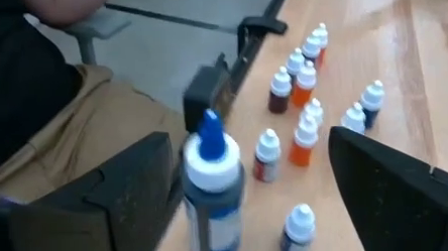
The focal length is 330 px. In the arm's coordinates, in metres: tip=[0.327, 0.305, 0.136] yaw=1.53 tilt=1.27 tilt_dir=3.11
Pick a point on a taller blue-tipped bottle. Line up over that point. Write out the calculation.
Taller blue-tipped bottle: at (211, 187)
Where the gripper would land: below the picture
Offset right in the picture ≈ -0.018 m
Offset up in the picture ≈ 0.020 m
Picture right, in the arm's axes = (cos(yaw), sin(yaw)) = (cos(1.53), sin(1.53)) = (0.041, 0.999)
Picture up, in the arm's axes = (-sin(yaw), cos(yaw)) = (-0.999, 0.041)
Move = offset right × picture right + offset up × picture up = -0.018 × (0.041, 0.999) + 0.020 × (-0.999, 0.041) = (-0.021, -0.017) m
Goal = tip + move = (0.327, 0.305) + (-0.021, -0.017) = (0.306, 0.288) m
Length of the move = √((-0.021)² + (-0.017)²) = 0.027 m
Already lined up (within 0.02 m)? 0.027 ≥ 0.02, so no
